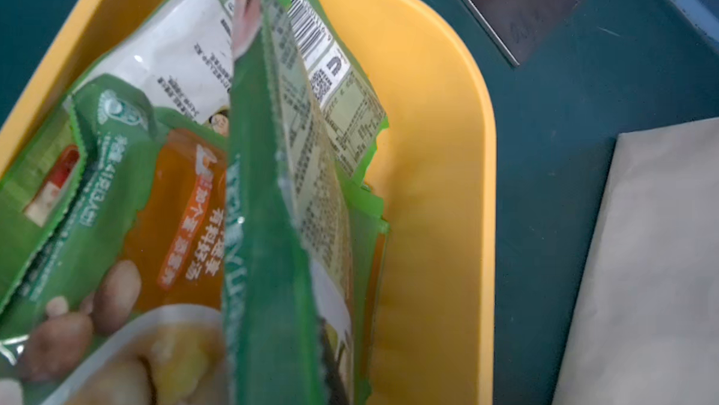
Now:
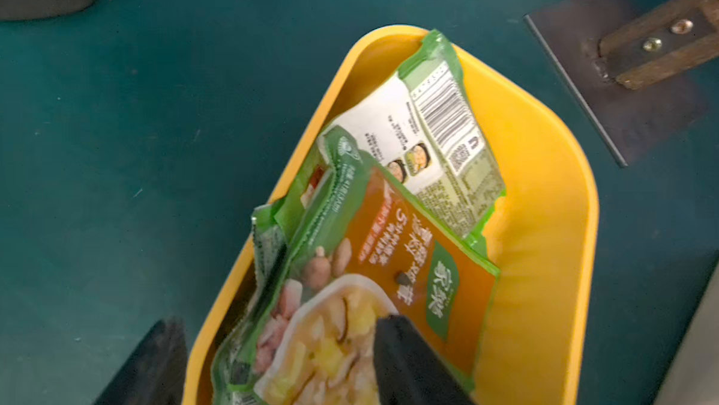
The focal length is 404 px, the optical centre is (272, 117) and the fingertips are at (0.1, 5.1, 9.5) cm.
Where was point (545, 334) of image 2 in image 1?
[448, 302]
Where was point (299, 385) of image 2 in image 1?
out of view
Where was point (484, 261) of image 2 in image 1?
[369, 218]
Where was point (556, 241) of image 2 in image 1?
[452, 174]
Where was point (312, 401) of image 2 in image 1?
out of view
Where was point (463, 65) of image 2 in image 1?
out of view
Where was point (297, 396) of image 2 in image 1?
out of view
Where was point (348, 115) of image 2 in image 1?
[123, 54]
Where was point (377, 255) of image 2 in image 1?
[201, 263]
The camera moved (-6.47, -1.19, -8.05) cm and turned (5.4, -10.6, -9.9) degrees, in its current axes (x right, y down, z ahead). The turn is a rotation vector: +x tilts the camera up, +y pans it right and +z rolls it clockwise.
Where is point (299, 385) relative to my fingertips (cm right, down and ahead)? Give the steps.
In image 1: out of view, so can't triangulate
Estimated depth ≈ 17.2 cm
Right of the camera ≈ 1.1 cm
Down from the camera ≈ 10.7 cm
Offset = (right, down, depth) - fingertips = (1.1, 10.7, 17.2) - (0.1, 5.1, 9.5) = (1.0, 5.6, 7.7) cm
Between the fingers? no
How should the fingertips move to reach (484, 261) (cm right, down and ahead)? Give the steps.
In image 1: (369, 218)
Lens distortion: small
Corrected for the turn = (369, 218) rotated by (-5.4, 10.6, 9.9) degrees = (432, 291)
Parallax in x = 432 - 484 = -52 px
Pixels from centre = 432 - 272 = 160 px
Depth = (focal length * move right - pixels from centre * move ahead) / parallax = (404 * (-6.47) - 160 * (-8.05)) / (-52) = (-2613.88 - (-1288)) / (-52) = -1325.88 / (-52) = 25.5 cm
Right of the camera ≈ 13.5 cm
Down from the camera ≈ 8.4 cm
Offset = (right, down, depth) - fingertips = (13.5, 8.4, 25.5) - (0.1, 5.1, 9.5) = (13.4, 3.3, 16.0) cm
Between the fingers? no
